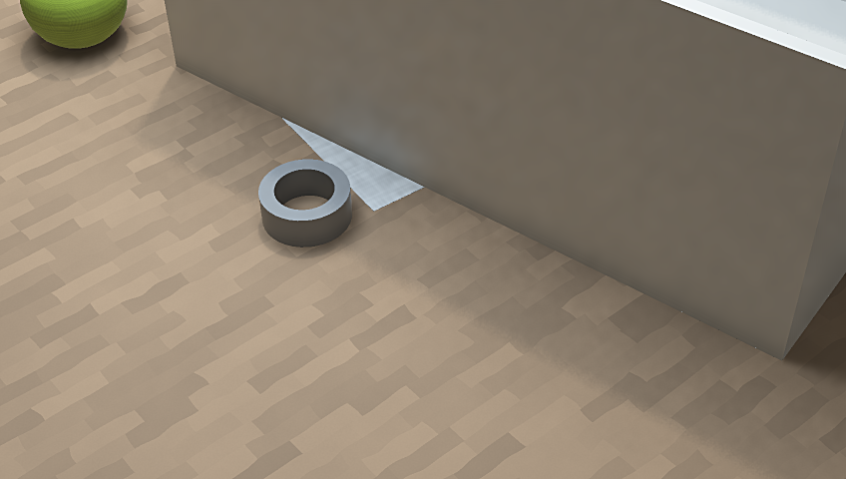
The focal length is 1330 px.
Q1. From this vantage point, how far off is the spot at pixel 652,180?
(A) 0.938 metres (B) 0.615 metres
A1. (B) 0.615 metres

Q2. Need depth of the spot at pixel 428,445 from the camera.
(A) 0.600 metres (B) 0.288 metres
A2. (A) 0.600 metres

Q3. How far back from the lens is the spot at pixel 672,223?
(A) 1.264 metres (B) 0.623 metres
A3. (B) 0.623 metres

